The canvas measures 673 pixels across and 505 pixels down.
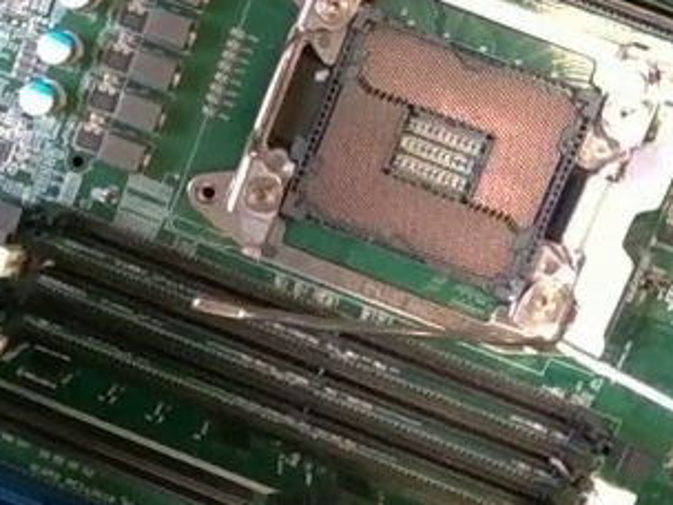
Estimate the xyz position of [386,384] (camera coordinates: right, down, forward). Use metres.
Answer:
(0.011, 0.031, 0.215)

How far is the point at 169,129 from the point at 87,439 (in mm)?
77

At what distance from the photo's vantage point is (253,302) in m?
0.211

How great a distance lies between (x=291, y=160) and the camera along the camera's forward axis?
20.7cm

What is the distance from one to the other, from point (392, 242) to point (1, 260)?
0.298 feet

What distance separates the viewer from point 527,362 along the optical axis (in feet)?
0.716

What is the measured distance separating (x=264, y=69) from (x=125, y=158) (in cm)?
3.9

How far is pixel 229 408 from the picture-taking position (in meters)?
0.214

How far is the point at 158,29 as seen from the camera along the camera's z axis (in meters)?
0.198

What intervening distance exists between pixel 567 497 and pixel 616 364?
0.033 metres

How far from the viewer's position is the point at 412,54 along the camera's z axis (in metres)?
0.204

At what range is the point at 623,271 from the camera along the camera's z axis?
204mm

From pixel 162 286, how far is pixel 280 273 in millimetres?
29

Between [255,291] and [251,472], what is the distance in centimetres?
4.3

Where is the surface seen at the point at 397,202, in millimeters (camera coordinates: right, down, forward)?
(14, -12, 209)

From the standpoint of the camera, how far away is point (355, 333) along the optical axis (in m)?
0.212

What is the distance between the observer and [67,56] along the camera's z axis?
0.195m

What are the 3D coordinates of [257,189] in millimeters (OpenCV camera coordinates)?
(-19, -15, 204)
